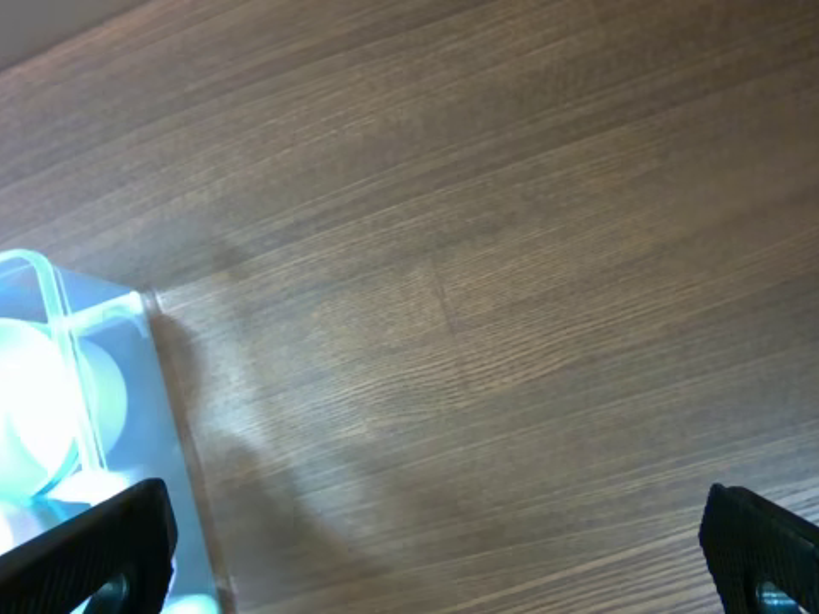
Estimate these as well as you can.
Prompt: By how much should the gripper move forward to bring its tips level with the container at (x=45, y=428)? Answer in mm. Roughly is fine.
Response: The fingertips would draw level with the container at (x=45, y=428) after a forward move of 245 millimetres.

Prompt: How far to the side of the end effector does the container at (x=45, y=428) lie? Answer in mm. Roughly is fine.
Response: Lining my fingers up with the container at (x=45, y=428) takes a sideways move of 293 millimetres to the left.

